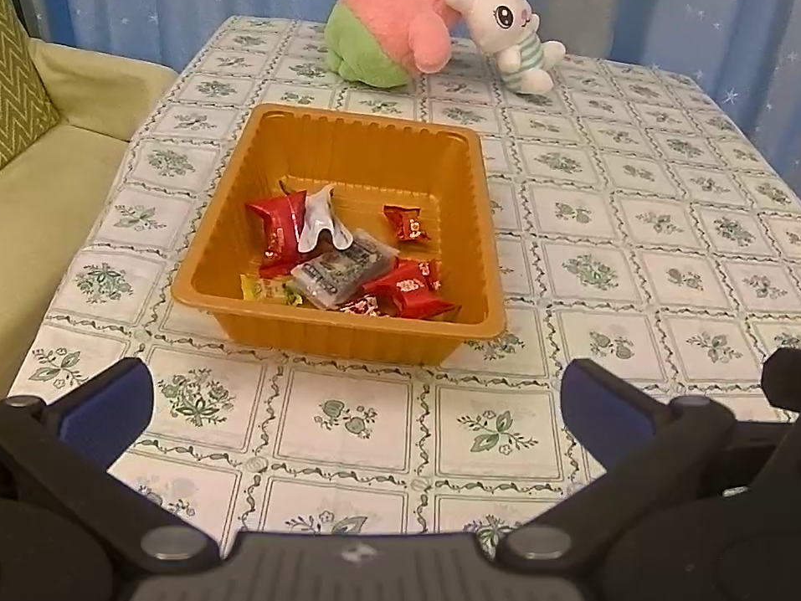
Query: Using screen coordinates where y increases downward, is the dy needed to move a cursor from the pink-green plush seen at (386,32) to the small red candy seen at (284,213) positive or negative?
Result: positive
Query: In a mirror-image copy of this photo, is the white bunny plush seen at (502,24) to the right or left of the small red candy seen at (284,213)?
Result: left
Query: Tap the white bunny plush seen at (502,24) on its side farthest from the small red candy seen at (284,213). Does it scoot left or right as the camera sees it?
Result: left
